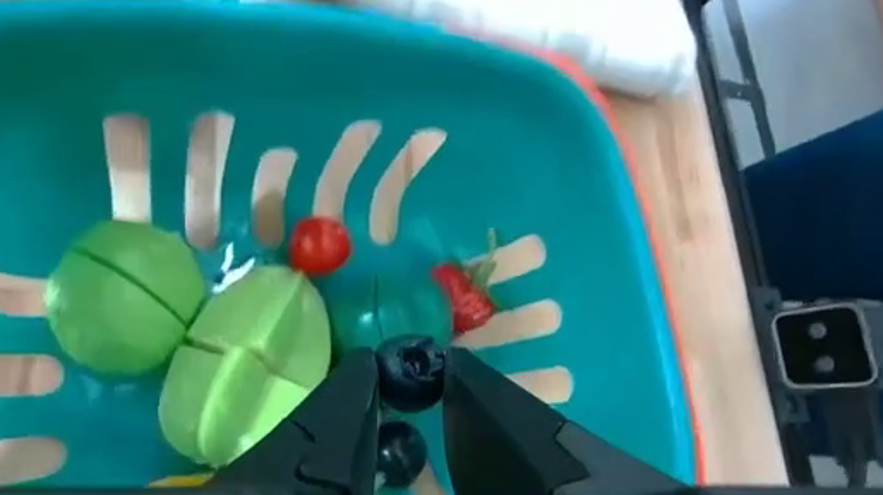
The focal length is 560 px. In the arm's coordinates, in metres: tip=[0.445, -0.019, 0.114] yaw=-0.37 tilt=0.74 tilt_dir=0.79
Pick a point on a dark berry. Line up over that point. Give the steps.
Dark berry: at (412, 365)
Spot straight below the gripper: (418, 377)
Offset right in the image: about -0.004 m
Offset up in the image: about 0.000 m
Image right, in the arm's axes = (cos(yaw), sin(yaw)) = (cos(-0.37), sin(-0.37)) = (0.932, -0.362)
Image up, in the arm's axes = (-sin(yaw), cos(yaw)) = (0.362, 0.932)
Move = offset right * image right + offset up * image up = -0.004 * (0.932, -0.362) + 0.000 * (0.362, 0.932) = (-0.004, 0.001) m
Target = tip + move = (0.445, -0.019) + (-0.004, 0.001) = (0.441, -0.018) m
Distance to move = sqrt((-0.004)^2 + 0.001^2) = 0.004 m
Already lined up (within 0.02 m)? 0.004 < 0.02, so yes
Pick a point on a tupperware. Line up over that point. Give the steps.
Tupperware: at (638, 225)
Spot straight below the gripper: (418, 377)
Offset right in the image: about 0.101 m
Offset up in the image: about 0.061 m
Image right, in the arm's axes = (cos(yaw), sin(yaw)) = (cos(-0.37), sin(-0.37)) = (0.932, -0.362)
Image up, in the arm's axes = (-sin(yaw), cos(yaw)) = (0.362, 0.932)
Move = offset right * image right + offset up * image up = 0.101 * (0.932, -0.362) + 0.061 * (0.362, 0.932) = (0.116, 0.020) m
Target = tip + move = (0.445, -0.019) + (0.116, 0.020) = (0.561, 0.001) m
Distance to move = sqrt(0.116^2 + 0.020^2) = 0.118 m
Already lined up (within 0.02 m)? 0.118 >= 0.02, so no
